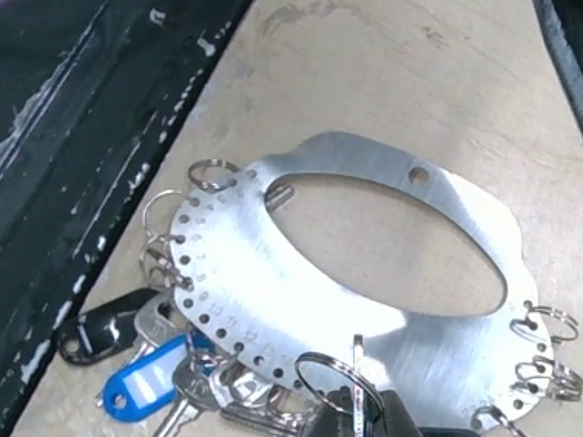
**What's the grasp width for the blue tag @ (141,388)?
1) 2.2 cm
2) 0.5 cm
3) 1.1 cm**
1

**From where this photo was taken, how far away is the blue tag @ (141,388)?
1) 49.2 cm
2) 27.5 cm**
2

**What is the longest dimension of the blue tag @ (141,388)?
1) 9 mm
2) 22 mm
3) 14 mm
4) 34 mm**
4

